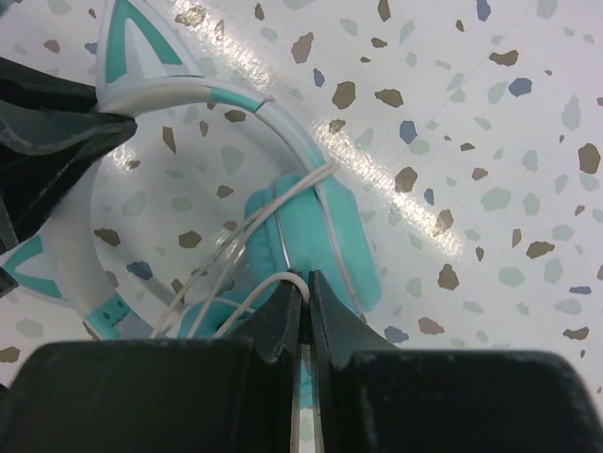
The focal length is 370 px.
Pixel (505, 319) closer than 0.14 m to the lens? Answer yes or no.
no
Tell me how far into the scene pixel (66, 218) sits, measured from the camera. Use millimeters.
Close to 199 mm.
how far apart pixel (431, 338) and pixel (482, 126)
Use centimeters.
~15.5 cm
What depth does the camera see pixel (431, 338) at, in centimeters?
27.5 cm.
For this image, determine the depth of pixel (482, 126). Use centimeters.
25.2 cm or so.
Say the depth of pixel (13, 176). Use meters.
0.136 m from the camera.
